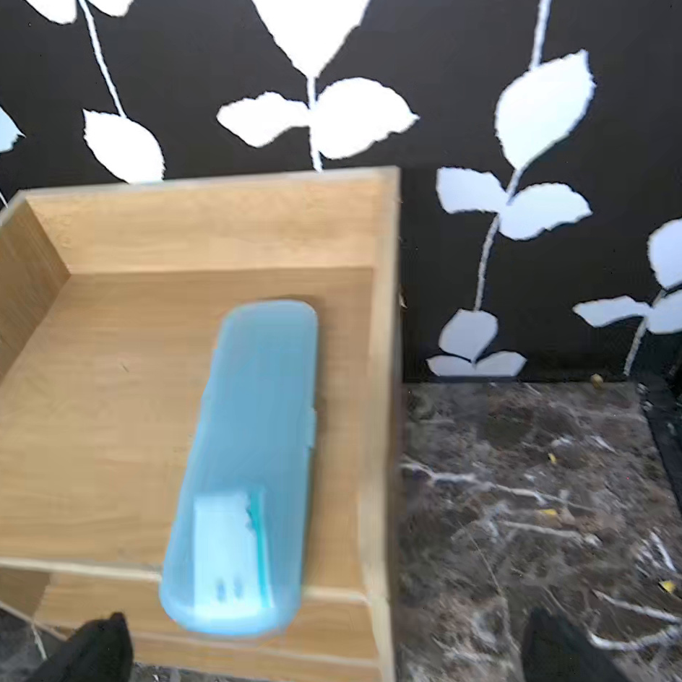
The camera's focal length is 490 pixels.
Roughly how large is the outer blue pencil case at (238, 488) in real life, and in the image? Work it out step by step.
Physical span ≈ 20.7 cm
Endpoints: (226, 636), (255, 303)
Span in pixels = √((255 - 226)² + (636 - 303)²) = 334 px
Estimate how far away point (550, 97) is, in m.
0.44
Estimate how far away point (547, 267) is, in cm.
58.6
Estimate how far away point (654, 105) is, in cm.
43.5
